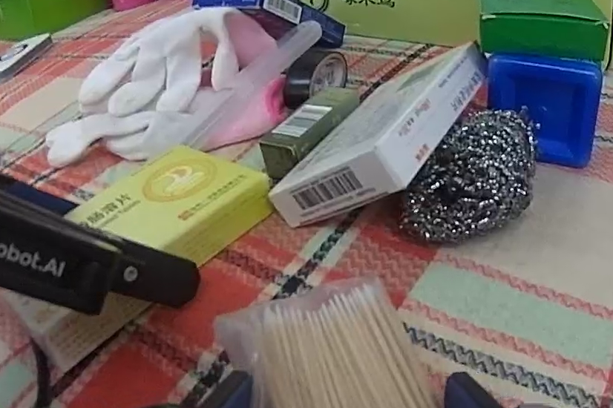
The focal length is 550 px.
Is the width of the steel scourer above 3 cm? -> yes
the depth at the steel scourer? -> 21.0 cm
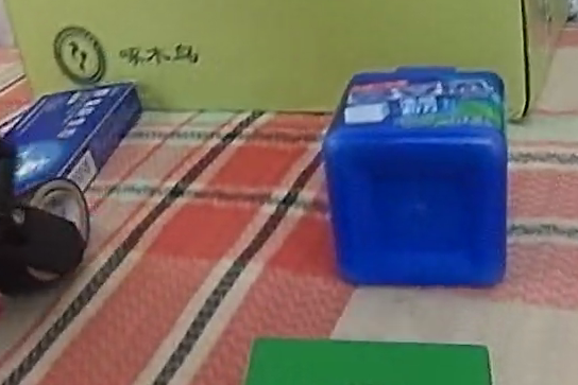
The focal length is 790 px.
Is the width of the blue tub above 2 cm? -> yes
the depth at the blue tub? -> 23.1 cm
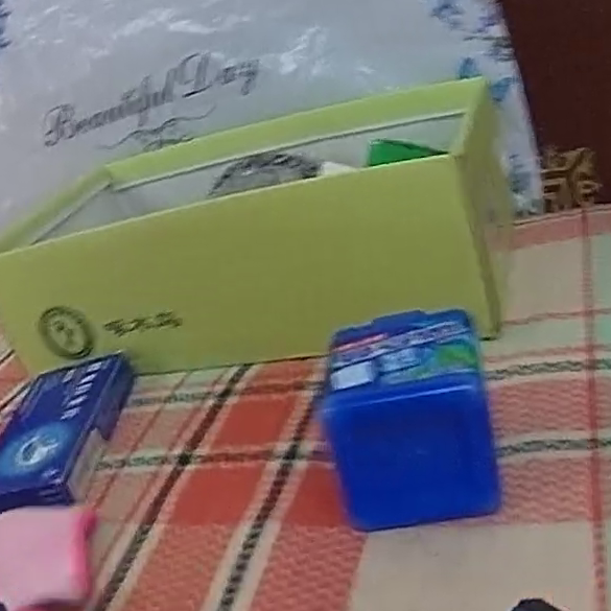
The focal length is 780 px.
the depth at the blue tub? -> 24.1 cm
